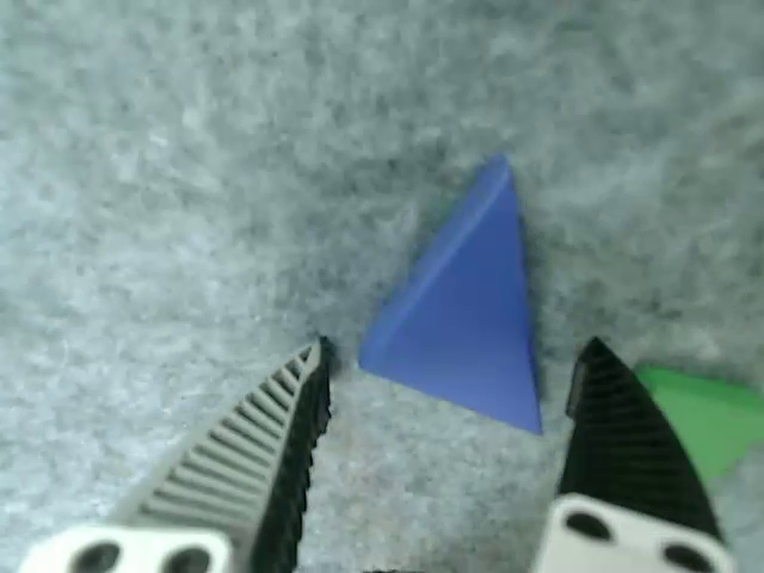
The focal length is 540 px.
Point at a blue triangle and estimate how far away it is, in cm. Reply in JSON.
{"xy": [449, 337], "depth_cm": 11.4}
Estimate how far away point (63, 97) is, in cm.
9.2
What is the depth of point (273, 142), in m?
0.097
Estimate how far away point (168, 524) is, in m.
0.077
